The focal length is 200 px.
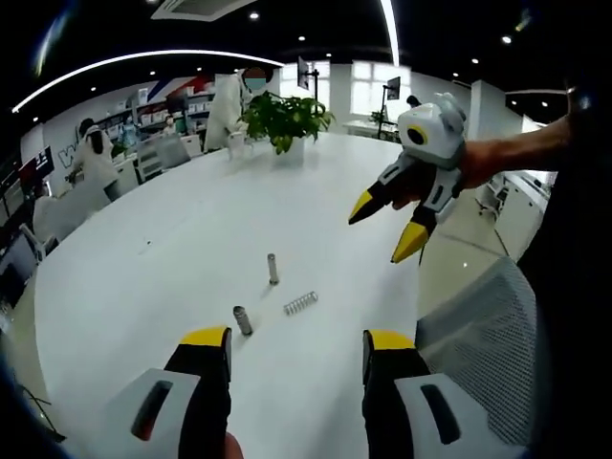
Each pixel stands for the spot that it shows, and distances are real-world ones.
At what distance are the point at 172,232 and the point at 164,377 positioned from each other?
48.6 centimetres

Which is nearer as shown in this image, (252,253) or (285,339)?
(285,339)

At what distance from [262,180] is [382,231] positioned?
1.497ft

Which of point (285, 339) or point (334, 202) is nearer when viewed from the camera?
point (285, 339)

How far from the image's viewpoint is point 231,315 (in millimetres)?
272

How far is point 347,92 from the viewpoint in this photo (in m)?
4.338

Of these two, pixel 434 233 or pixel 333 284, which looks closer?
pixel 333 284

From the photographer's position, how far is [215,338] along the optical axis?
8.5 cm

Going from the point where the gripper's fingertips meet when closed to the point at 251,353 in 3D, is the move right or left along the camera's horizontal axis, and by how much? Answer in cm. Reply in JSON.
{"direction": "left", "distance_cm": 6.7}

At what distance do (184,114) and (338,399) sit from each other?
15.250ft

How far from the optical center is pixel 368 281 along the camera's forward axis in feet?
1.067

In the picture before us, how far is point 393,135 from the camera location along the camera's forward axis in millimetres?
2558

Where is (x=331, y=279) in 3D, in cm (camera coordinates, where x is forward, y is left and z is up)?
(33.1, -5.1, -6.8)

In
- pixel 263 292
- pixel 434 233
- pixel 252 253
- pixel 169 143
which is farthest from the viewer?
pixel 169 143

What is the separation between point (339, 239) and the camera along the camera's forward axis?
419mm

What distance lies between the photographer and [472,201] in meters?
2.586

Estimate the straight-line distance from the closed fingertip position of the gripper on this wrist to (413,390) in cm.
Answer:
7.8

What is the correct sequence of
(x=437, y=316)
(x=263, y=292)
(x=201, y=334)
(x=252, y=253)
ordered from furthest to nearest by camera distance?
(x=252, y=253) > (x=263, y=292) > (x=437, y=316) > (x=201, y=334)

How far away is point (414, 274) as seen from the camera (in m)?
0.332

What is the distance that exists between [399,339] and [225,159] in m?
1.128

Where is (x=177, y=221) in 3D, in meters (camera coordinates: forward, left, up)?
(0.485, 0.342, 0.048)

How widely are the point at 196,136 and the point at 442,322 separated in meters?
3.650

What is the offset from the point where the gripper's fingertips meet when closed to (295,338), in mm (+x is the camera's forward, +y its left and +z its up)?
(130, 12, -75)

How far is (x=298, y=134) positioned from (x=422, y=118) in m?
0.681

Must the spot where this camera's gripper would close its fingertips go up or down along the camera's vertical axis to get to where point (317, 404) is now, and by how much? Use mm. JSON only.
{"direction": "down", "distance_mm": 130}

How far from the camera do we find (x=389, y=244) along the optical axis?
1.331 ft

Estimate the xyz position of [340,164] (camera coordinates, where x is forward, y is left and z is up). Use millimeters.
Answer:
(862, -181, 334)
